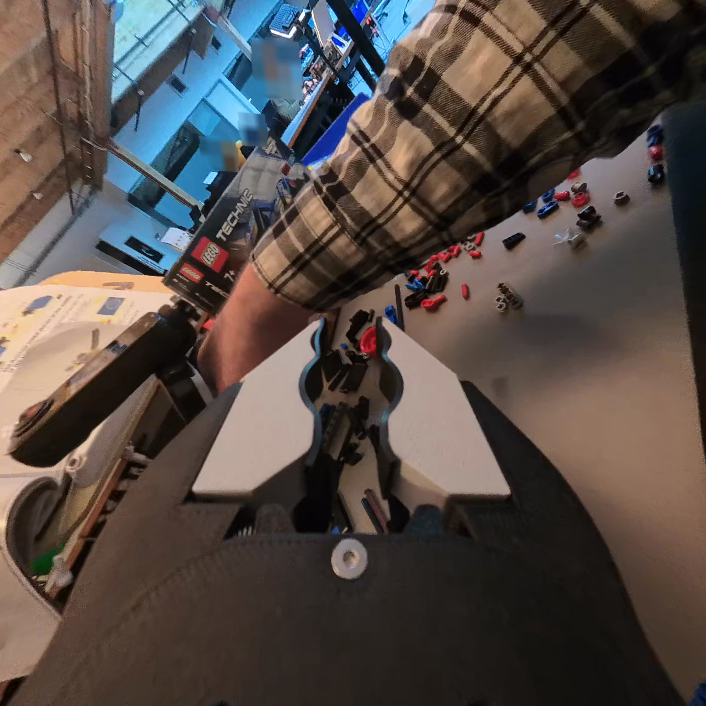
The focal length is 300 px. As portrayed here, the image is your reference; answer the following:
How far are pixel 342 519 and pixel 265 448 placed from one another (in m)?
0.20

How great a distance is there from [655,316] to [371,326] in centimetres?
23.0

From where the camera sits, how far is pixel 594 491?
0.15 m

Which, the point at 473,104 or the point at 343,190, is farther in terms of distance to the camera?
the point at 343,190

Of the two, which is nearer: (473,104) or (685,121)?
(473,104)

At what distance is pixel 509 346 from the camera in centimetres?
21.6

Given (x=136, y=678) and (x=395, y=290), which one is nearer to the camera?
(x=136, y=678)

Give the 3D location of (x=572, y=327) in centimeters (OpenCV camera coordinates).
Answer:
(14.2, -1.7, 19.2)

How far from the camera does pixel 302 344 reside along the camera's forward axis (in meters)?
0.11

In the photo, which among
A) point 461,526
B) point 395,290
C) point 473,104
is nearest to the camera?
point 461,526

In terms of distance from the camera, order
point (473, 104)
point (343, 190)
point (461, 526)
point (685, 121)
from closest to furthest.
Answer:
point (461, 526), point (473, 104), point (343, 190), point (685, 121)

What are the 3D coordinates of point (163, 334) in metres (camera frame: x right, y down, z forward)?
(-0.127, -0.012, 0.199)

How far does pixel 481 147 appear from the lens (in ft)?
0.46

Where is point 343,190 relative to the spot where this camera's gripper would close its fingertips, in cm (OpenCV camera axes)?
(-0.5, -7.7, 1.6)

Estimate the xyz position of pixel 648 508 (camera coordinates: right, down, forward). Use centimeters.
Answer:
(13.2, 7.0, 13.3)

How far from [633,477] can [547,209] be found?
8.11 inches

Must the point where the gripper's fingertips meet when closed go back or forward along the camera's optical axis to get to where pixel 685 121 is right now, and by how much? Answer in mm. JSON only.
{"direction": "forward", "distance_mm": 36}

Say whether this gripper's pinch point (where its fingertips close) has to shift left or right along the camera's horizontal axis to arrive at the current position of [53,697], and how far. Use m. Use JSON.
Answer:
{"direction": "left", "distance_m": 0.040}

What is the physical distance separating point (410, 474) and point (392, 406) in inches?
1.42

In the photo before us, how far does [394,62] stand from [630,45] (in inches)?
3.86

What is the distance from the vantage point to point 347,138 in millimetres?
170

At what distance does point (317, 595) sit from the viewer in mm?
45

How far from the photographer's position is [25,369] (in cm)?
33.0

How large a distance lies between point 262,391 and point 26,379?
1.323 ft

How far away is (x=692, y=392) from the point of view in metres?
0.14

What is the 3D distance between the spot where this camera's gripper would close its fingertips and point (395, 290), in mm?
209

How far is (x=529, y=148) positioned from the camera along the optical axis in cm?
14.0
